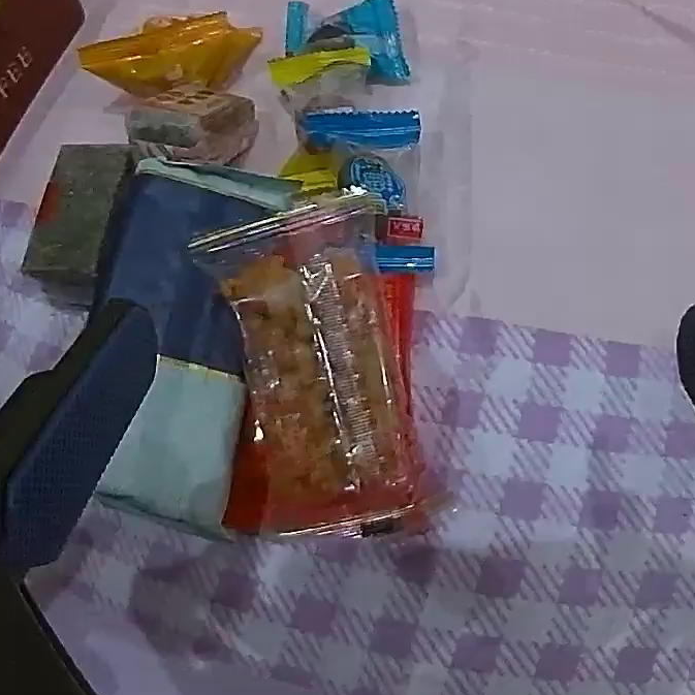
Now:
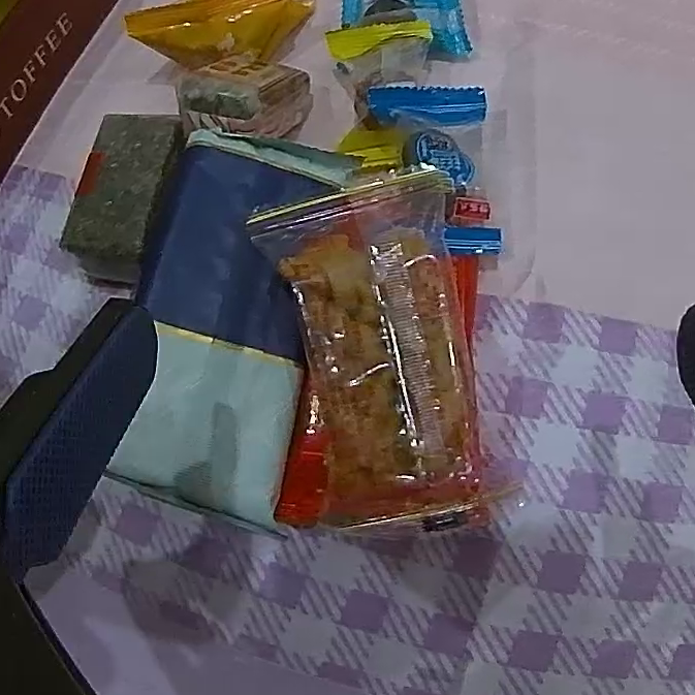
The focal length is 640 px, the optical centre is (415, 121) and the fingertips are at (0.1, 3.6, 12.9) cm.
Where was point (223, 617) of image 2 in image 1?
[182, 620]
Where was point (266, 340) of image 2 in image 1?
[210, 357]
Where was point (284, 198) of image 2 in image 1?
[224, 223]
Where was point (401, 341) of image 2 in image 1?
[333, 356]
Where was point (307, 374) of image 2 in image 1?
[248, 388]
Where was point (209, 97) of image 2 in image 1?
[155, 127]
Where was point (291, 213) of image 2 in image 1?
[229, 236]
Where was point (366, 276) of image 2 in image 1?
[299, 295]
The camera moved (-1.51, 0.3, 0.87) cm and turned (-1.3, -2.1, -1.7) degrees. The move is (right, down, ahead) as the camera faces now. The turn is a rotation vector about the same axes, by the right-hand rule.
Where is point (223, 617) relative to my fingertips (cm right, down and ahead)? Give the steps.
Same point in image 1: (182, 620)
Lens distortion: too large to triangulate
Estimated depth ≈ 14.2 cm
Right of the camera ≈ -5.7 cm
Down from the camera ≈ 14.8 cm
Offset = (right, down, depth) - fingertips = (-5.7, 14.8, 14.2) - (0.1, 3.6, 12.9) = (-5.8, 11.2, 1.3) cm
Would the fingertips close on that exact spot? no
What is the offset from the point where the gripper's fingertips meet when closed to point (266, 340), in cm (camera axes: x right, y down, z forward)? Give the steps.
Same point in image 1: (210, 357)
Lens distortion: too large to triangulate
Estimated depth ≈ 17.3 cm
Right of the camera ≈ -4.3 cm
Down from the camera ≈ 6.3 cm
Offset = (right, down, depth) - fingertips = (-4.3, 6.3, 17.3) - (0.1, 3.6, 12.9) = (-4.4, 2.7, 4.4) cm
Would the fingertips close on that exact spot? no
